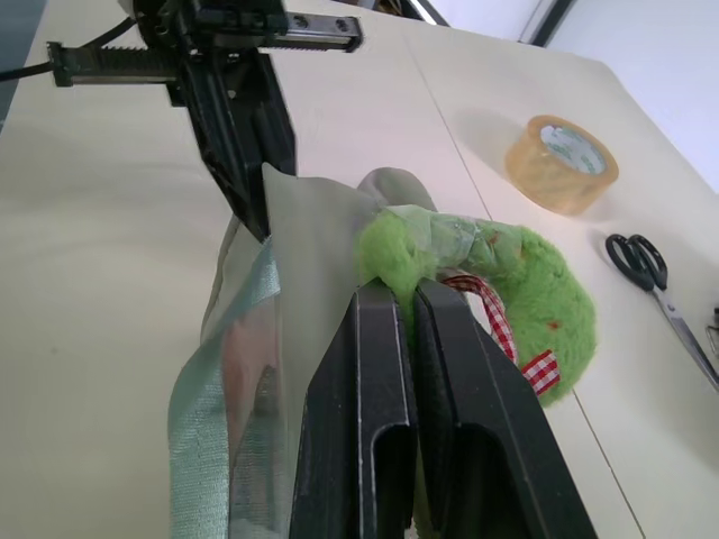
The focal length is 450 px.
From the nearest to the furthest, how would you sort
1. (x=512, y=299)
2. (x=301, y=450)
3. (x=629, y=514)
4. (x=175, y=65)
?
(x=301, y=450)
(x=512, y=299)
(x=175, y=65)
(x=629, y=514)

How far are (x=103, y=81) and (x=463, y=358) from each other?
16.4 cm

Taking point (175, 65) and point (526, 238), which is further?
point (175, 65)

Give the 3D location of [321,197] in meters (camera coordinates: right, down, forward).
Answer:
(-0.010, -0.021, 0.129)

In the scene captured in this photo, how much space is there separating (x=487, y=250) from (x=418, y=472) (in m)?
0.061

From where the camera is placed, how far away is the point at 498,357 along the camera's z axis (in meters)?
0.067

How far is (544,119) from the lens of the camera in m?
0.472

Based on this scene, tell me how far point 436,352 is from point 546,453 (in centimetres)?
2.0

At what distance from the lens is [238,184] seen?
154mm

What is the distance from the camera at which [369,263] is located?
0.095 m

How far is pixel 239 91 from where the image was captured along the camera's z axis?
0.170m

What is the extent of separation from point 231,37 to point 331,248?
0.318 feet

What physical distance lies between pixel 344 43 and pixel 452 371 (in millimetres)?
169

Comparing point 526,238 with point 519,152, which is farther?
point 519,152

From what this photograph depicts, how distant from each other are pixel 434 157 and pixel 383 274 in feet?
1.228

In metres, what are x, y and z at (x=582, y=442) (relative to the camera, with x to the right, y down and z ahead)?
(0.153, 0.117, 0.296)

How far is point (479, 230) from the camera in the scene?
0.371 ft

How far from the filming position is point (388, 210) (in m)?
0.103

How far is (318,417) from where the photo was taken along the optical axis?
60 millimetres

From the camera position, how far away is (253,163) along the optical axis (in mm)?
157

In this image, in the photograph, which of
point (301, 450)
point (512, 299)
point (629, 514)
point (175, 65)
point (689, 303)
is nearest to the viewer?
point (301, 450)

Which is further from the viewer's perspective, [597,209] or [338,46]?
[597,209]

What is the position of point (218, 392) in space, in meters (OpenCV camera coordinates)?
(-0.045, 0.041, 0.147)
